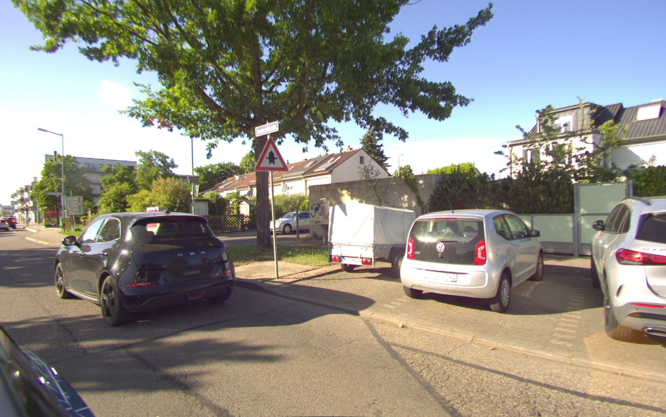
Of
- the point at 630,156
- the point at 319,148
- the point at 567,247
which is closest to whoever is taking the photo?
the point at 567,247

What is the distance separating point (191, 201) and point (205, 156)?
33.7 feet

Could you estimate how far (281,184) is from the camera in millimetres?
45835

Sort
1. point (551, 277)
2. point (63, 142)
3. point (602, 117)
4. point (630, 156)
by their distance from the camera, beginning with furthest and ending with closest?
point (63, 142)
point (602, 117)
point (630, 156)
point (551, 277)

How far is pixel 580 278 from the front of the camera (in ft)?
22.8

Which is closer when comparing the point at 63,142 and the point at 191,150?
the point at 191,150

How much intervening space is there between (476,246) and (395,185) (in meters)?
7.81

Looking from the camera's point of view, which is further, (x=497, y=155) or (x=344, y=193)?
(x=497, y=155)

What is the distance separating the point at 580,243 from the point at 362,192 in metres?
7.18

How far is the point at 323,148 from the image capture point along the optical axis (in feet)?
39.9

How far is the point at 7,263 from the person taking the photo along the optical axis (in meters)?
11.1

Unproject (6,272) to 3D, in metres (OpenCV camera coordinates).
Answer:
(-8.68, 1.70, 9.35)

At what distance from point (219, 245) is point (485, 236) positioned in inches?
149

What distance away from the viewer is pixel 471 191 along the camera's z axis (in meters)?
10.6

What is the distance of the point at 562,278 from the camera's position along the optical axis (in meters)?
6.99

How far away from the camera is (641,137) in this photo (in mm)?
22067

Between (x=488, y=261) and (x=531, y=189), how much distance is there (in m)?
5.74

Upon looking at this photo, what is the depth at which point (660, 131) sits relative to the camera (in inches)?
850

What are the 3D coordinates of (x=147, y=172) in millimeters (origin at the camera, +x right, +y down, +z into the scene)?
(-35968, -6843, 69103)

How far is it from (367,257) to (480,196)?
559 cm

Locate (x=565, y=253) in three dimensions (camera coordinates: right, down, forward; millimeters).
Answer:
(6214, 1179, 9052)

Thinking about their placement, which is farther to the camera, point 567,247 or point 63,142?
point 63,142

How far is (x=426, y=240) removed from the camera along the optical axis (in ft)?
18.3
